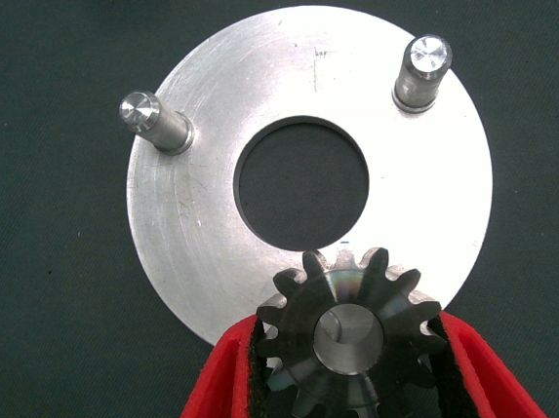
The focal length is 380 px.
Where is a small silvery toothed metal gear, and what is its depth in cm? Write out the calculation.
Position in the image: (352, 341)
Edge pixels: (258, 344), (441, 338)
Size in pixels = √((441 - 258)² + (344 - 338)²) = 183 px
Real size ≈ 4.0 cm
Depth = focal length × real size / size in pixels = 380 × 4.0 / 183 = 8.3 cm
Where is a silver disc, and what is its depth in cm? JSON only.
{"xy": [324, 63], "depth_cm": 14.0}
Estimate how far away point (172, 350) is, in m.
0.146
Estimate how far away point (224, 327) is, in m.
0.138
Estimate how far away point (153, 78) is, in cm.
15.6
